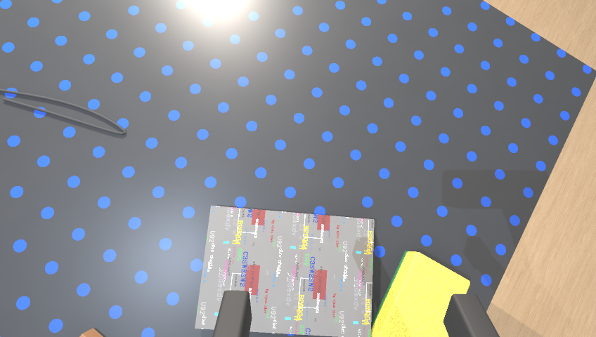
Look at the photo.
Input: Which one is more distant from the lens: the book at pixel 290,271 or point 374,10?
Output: Point 374,10.
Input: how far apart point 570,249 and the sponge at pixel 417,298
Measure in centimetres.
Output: 141.6 centimeters.
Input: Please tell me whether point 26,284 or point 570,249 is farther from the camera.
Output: Point 570,249.
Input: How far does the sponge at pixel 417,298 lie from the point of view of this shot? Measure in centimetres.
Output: 34.4 centimeters.
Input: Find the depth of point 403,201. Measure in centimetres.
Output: 39.7 centimeters.
